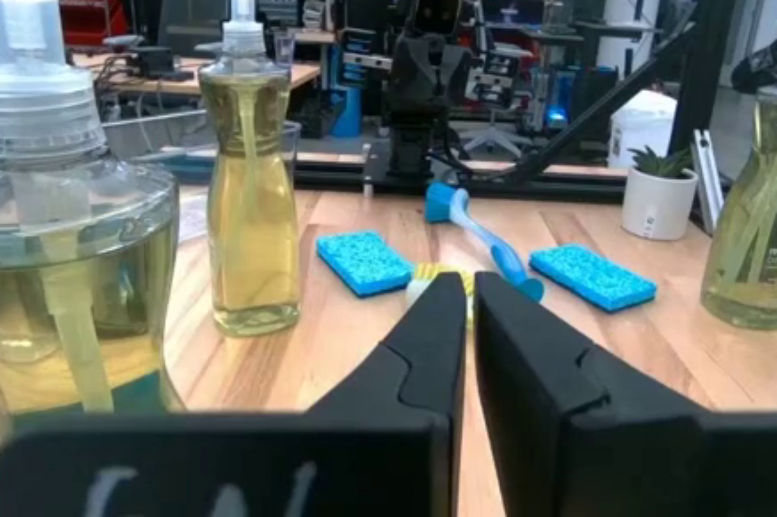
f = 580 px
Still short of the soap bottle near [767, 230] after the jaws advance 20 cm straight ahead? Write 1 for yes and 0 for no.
1
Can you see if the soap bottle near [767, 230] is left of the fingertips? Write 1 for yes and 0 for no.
0
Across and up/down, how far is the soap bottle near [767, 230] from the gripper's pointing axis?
right by 27.1 cm, down by 12.4 cm
